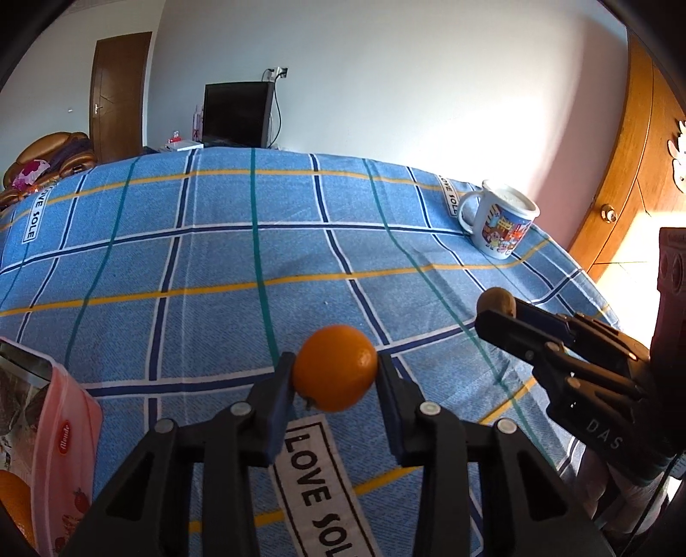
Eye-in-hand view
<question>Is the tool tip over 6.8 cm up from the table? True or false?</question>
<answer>False.</answer>
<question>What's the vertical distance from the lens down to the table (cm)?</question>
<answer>13.9 cm.</answer>
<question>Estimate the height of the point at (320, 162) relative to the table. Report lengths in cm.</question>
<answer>5.2 cm.</answer>
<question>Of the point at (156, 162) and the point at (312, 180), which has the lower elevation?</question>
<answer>The point at (312, 180).</answer>
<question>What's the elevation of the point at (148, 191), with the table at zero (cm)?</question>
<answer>3.2 cm.</answer>
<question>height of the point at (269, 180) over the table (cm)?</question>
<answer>3.2 cm.</answer>
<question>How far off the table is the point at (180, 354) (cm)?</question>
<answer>0.0 cm.</answer>
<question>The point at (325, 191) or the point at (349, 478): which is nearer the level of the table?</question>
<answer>The point at (349, 478).</answer>
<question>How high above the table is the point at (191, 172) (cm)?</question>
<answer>4.3 cm.</answer>
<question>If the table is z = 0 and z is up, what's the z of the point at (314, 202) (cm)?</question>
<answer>1.7 cm.</answer>
